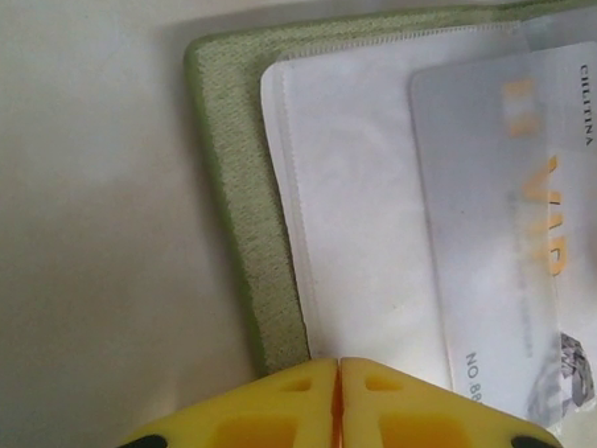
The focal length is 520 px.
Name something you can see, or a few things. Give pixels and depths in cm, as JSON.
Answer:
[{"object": "pale grey credit card", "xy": [514, 216], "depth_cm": 11.2}]

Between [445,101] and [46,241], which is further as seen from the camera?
[445,101]

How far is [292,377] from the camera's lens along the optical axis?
8.3cm

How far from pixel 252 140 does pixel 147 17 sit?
24mm

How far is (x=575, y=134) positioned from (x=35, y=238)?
0.117 meters

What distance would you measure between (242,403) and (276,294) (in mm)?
20

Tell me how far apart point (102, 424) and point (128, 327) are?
0.014 metres

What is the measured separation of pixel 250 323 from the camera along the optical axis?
88mm

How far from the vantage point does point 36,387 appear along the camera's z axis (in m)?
0.071

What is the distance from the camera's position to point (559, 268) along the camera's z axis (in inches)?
4.81

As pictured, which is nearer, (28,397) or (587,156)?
(28,397)

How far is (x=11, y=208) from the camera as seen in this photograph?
68mm

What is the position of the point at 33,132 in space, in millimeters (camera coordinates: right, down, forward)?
(-34, -12, 69)

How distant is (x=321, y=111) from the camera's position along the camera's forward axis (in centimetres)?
8.8

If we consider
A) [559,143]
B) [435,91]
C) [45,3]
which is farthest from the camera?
[559,143]

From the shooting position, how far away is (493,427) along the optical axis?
0.215ft

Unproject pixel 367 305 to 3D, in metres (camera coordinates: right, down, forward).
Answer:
(0.013, 0.015, 0.096)

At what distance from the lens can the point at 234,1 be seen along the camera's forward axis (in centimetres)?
8.4
